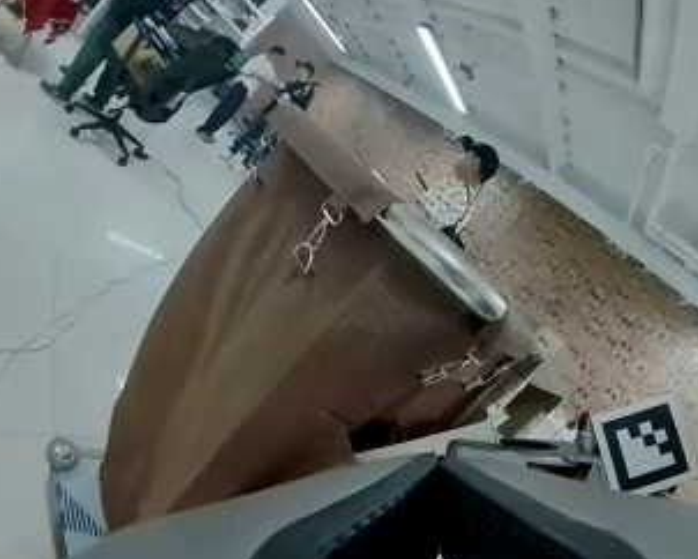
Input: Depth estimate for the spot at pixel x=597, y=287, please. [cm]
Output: 268.1 cm
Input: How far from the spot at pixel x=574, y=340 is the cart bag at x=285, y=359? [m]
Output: 3.240 m
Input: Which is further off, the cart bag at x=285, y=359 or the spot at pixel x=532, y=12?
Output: The spot at pixel x=532, y=12
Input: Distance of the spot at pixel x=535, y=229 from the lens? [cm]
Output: 314.5 cm
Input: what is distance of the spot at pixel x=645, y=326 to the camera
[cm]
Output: 235.4 cm
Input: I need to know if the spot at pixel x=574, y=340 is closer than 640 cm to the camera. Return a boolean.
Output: True
